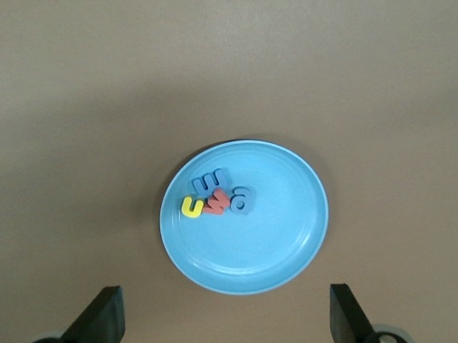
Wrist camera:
**What's the fingertip-to-target distance if the target is the blue plate at x=271, y=248?**
289 mm.

